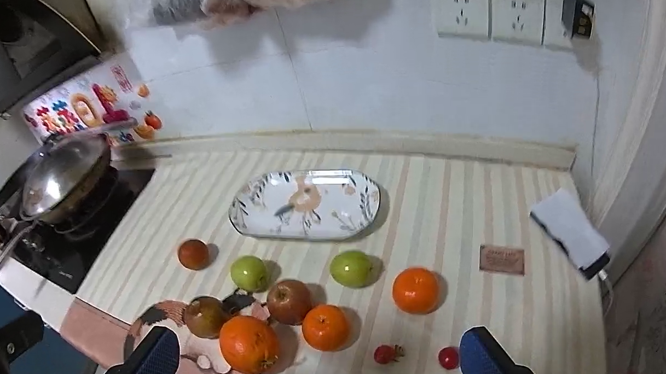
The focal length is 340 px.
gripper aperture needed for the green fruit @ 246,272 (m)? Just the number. 0.057
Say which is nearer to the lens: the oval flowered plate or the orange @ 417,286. orange
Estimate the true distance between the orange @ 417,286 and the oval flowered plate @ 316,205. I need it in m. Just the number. 0.254
